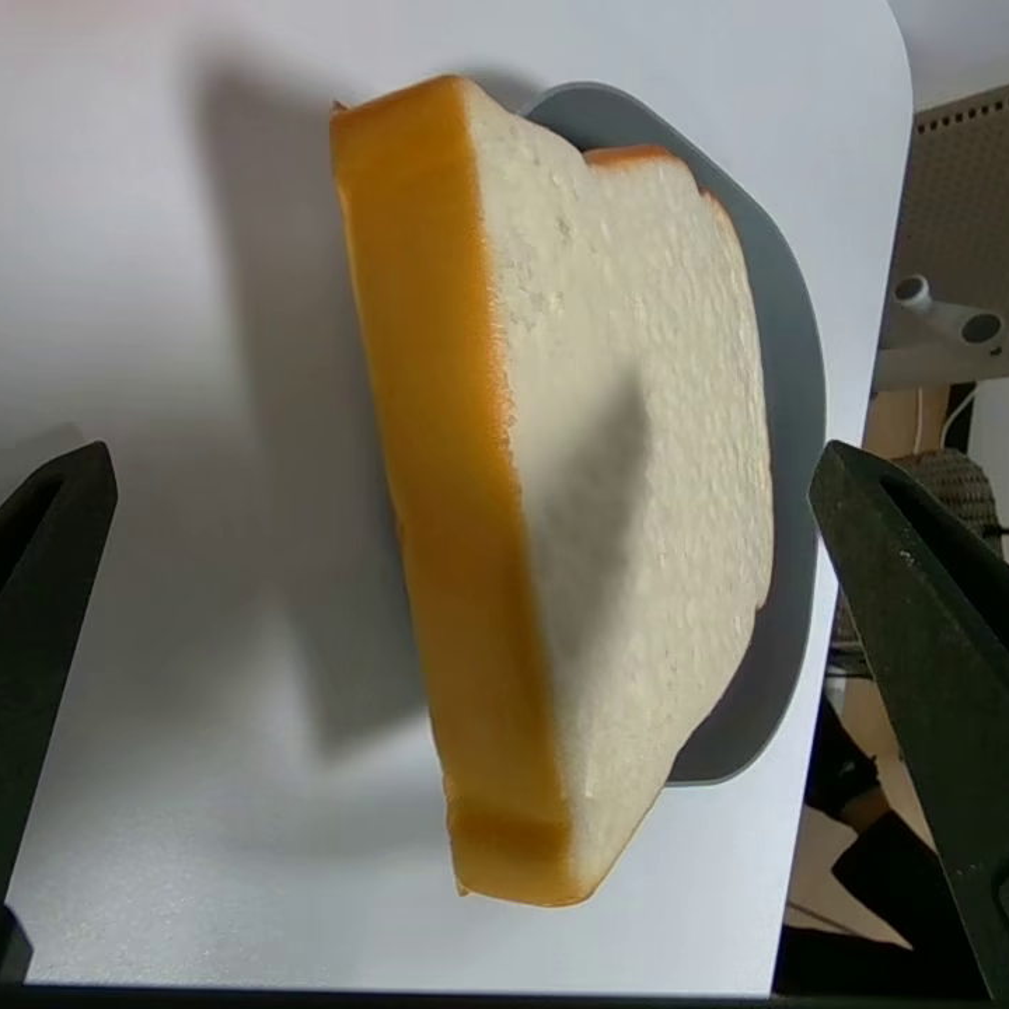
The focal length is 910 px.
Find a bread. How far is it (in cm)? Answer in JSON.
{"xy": [641, 463], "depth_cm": 14.6}
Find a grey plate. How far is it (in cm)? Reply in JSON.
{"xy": [802, 366], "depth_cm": 24.1}
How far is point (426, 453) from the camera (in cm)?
12.2
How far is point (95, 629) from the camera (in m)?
0.134
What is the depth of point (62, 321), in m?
0.132
